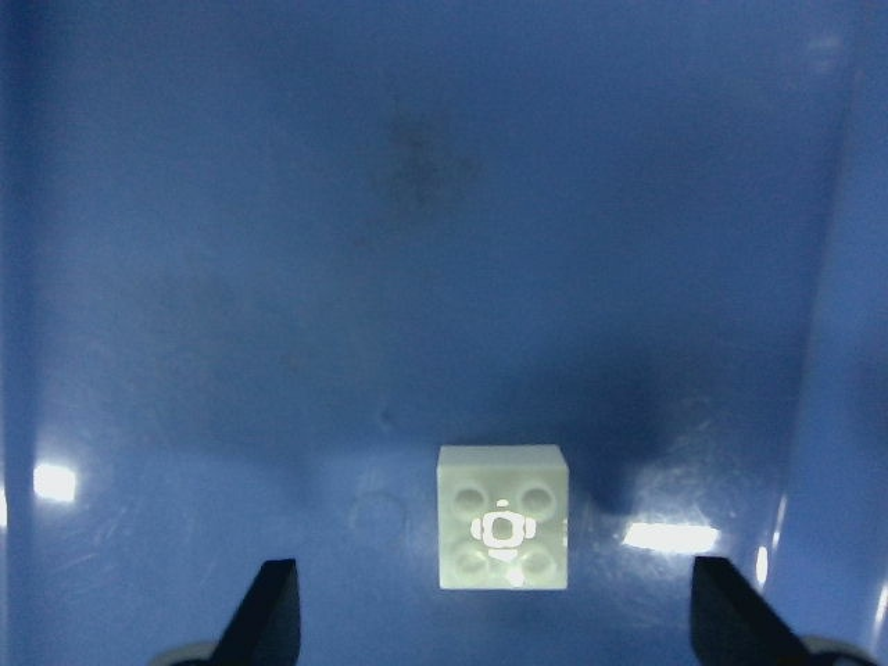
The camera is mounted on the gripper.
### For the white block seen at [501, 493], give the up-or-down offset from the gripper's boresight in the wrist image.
Up: 20 millimeters.

